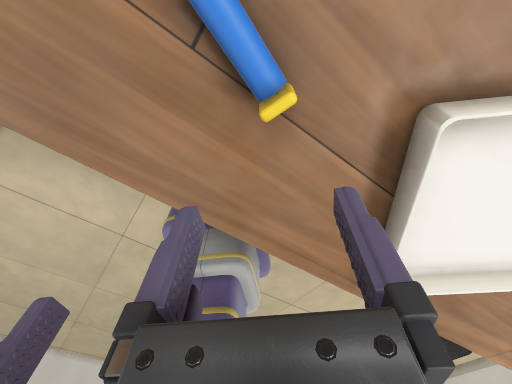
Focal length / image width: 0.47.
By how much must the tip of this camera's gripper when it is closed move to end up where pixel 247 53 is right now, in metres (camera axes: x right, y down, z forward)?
(-0.010, -0.086, 0.009)

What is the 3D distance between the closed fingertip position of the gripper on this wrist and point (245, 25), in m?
0.10

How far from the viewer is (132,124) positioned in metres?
0.19

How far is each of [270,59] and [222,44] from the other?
0.03m

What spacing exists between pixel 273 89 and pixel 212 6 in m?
0.05

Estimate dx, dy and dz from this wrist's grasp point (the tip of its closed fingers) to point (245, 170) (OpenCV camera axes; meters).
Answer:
(-0.014, -0.027, 0.080)

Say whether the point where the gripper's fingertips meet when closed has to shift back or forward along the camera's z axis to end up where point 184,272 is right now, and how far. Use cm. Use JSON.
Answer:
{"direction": "back", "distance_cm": 2.7}

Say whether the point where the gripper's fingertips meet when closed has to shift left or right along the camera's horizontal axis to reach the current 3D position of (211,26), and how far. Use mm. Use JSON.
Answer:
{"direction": "left", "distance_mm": 29}

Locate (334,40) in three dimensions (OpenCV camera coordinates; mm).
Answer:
(48, -93, 153)

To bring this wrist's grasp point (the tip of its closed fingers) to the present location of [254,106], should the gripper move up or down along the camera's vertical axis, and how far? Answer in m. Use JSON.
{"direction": "up", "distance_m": 0.070}

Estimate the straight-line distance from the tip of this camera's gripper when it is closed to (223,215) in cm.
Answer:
11.7

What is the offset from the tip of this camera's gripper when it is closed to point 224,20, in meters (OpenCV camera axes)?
(-0.021, -0.098, 0.000)

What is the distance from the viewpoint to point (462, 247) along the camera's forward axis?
26.0cm

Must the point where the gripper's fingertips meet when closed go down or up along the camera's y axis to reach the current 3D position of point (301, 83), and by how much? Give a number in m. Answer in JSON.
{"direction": "up", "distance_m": 0.082}

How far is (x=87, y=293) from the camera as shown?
1713 mm

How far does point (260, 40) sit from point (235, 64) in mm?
19

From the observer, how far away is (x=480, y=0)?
141 mm

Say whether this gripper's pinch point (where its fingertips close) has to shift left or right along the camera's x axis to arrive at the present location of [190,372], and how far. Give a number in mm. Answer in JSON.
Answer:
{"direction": "left", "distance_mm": 20}

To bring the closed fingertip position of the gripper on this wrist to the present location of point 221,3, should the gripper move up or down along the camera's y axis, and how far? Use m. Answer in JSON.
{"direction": "up", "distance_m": 0.104}

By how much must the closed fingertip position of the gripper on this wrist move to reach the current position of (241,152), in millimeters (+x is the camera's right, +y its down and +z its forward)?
(-17, -41, 70)
